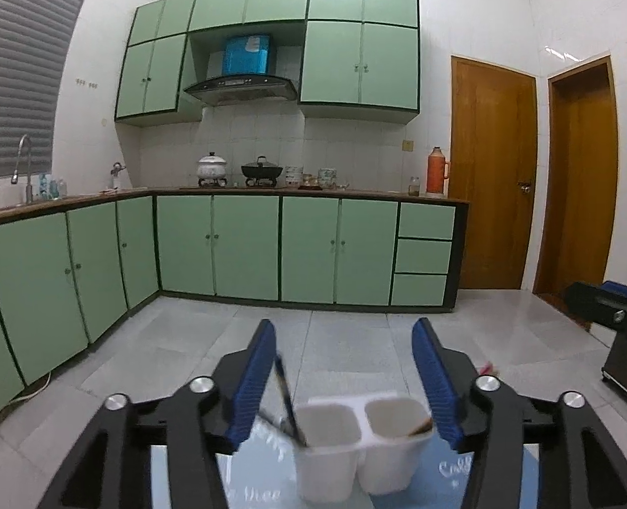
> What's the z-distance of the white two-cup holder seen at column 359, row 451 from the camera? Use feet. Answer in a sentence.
That's 0.8 ft.
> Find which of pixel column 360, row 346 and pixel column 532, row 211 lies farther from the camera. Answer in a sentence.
It's pixel column 532, row 211.
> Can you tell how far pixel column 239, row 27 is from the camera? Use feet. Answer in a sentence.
It's about 5.7 ft away.
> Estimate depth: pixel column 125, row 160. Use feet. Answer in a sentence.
I'd estimate 7.3 ft.
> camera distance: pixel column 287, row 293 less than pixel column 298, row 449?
no
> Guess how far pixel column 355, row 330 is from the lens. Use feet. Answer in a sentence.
The depth is 5.9 ft.
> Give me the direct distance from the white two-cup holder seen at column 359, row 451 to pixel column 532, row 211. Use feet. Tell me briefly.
Around 9.4 ft.
